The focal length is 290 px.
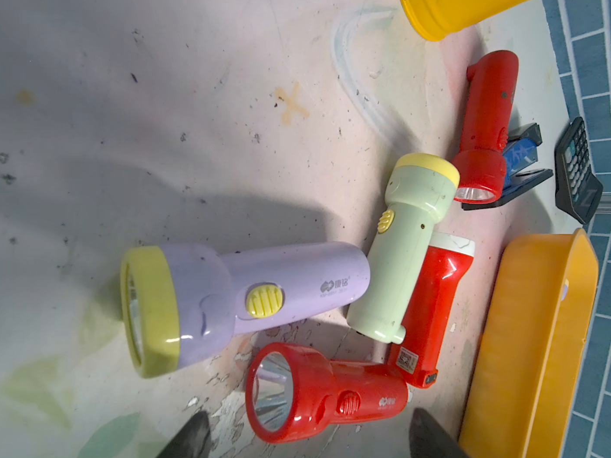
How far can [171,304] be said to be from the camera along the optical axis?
95mm

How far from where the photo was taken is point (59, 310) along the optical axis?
11.2 centimetres

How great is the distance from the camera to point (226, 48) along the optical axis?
0.14 m

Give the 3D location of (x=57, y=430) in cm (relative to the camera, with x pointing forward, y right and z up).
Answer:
(11.4, -10.0, -7.6)

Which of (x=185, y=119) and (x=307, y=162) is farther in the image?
(x=307, y=162)

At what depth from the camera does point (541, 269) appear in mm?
330

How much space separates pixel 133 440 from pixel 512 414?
37.0 centimetres

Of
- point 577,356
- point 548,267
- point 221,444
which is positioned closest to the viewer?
point 221,444

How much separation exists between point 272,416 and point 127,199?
115 mm

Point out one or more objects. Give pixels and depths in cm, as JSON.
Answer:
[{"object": "white-headed red torch", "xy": [430, 312], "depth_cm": 22.5}, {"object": "red flashlight", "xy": [322, 393], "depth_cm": 14.3}, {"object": "lilac flashlight", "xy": [254, 298], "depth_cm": 11.9}, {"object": "pale green torch", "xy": [403, 258], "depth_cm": 19.2}]

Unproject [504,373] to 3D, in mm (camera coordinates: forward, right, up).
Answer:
(329, 233, -158)

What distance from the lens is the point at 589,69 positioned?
18.04 inches

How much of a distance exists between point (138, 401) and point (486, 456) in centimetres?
37.8

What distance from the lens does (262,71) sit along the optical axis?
157 millimetres

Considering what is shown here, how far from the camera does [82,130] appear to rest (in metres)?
0.11

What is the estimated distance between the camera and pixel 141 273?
0.10 m

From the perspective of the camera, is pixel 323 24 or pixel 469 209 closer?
pixel 323 24

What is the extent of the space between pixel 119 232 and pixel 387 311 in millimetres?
154
